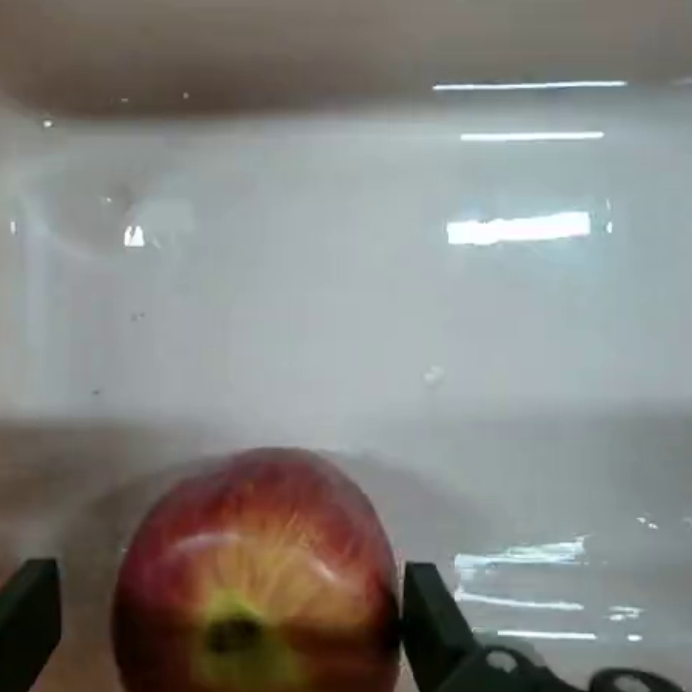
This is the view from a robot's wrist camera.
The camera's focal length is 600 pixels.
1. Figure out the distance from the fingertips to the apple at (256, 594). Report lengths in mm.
26 millimeters
